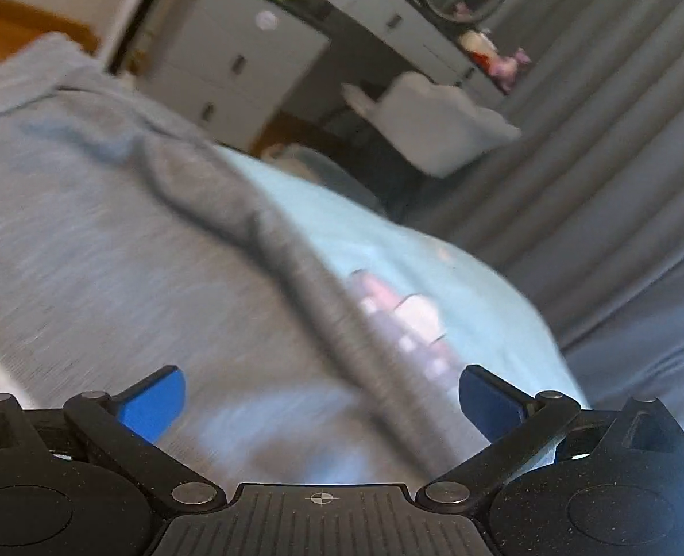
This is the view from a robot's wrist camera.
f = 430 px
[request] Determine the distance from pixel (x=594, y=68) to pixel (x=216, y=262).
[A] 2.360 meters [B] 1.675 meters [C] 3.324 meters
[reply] B
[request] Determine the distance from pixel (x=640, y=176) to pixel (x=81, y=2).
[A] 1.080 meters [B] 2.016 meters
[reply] B
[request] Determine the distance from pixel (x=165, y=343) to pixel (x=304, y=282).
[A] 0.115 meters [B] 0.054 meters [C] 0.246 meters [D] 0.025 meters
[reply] A
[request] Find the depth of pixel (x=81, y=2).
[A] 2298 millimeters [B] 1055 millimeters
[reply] B
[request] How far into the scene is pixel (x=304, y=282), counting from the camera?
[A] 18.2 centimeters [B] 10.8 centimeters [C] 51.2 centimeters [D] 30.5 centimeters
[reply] D
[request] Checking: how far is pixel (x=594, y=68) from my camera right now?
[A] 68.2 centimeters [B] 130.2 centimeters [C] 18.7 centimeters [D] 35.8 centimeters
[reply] B
